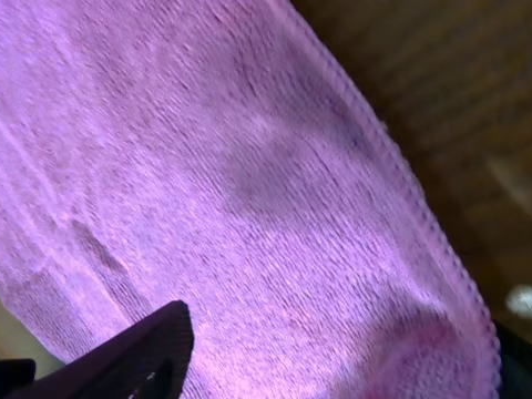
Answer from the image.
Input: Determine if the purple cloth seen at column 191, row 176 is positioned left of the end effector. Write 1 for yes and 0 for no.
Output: 1
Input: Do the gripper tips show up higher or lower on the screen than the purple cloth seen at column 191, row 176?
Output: lower
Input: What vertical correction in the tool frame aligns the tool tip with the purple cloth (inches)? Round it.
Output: up: 1 inch
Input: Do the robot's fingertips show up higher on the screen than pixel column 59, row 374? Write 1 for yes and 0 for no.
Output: 1
